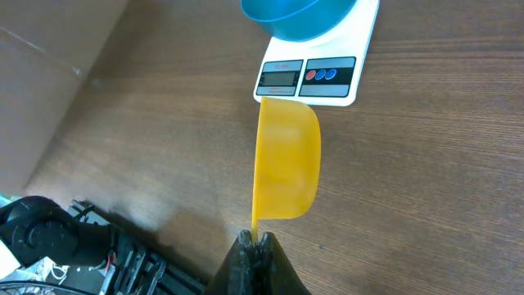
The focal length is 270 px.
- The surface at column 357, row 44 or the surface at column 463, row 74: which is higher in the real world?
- the surface at column 357, row 44
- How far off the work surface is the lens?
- approximately 29.7 cm
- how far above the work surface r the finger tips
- approximately 21.0 cm
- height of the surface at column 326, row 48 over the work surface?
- approximately 2.3 cm
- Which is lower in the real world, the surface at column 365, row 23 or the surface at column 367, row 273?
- the surface at column 367, row 273
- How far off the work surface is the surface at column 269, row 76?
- approximately 1.9 cm
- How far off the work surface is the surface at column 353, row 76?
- approximately 1.8 cm
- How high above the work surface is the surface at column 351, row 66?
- approximately 2.1 cm
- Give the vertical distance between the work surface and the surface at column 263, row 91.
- approximately 1.6 cm
